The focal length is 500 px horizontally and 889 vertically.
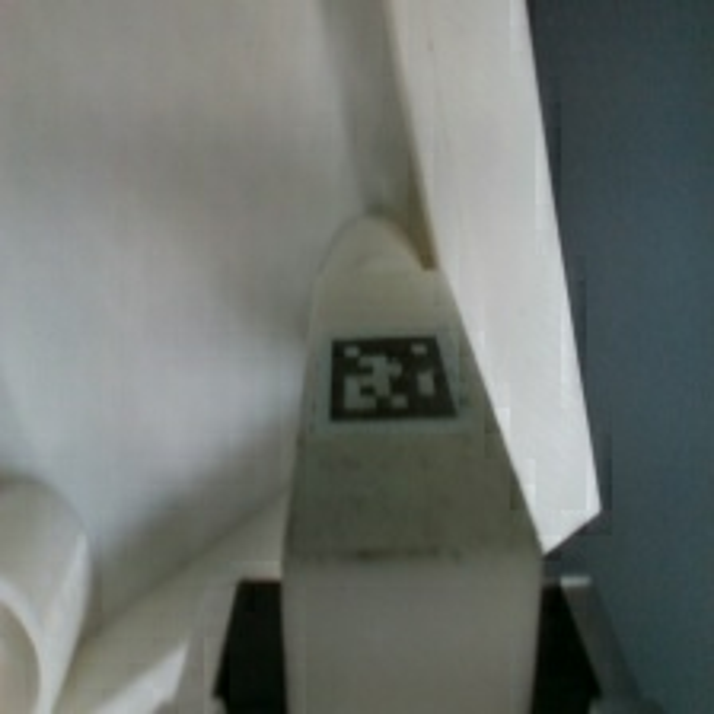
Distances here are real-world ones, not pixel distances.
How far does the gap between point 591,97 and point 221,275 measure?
0.107m

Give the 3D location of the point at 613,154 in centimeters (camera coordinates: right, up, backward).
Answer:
(7.1, 3.1, -14.4)

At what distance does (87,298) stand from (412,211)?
0.304 ft

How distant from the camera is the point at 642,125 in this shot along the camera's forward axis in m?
0.142

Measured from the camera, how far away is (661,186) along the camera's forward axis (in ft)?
0.479

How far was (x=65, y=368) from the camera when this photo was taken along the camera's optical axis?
0.146 m

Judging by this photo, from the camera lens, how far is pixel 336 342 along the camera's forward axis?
87 millimetres

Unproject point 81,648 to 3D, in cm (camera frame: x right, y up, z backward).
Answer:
(-8.9, -5.3, -16.0)

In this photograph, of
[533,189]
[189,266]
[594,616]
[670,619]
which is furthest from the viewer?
[670,619]

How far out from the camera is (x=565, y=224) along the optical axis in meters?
0.147

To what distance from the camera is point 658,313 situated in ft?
0.504

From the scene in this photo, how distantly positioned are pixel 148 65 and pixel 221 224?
0.029 m

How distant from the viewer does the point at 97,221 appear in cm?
13.9

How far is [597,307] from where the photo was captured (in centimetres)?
15.2

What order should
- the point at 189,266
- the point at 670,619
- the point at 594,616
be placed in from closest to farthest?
1. the point at 594,616
2. the point at 189,266
3. the point at 670,619

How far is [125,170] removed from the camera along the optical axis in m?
0.137

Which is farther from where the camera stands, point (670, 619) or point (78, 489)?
point (670, 619)

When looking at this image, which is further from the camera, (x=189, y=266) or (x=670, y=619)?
(x=670, y=619)

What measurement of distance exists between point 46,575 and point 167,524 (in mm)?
32

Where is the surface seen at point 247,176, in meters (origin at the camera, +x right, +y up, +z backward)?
(-0.032, 0.027, -0.138)

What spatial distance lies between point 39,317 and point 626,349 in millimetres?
173

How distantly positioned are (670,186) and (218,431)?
0.139 metres

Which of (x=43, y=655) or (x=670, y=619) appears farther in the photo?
(x=670, y=619)
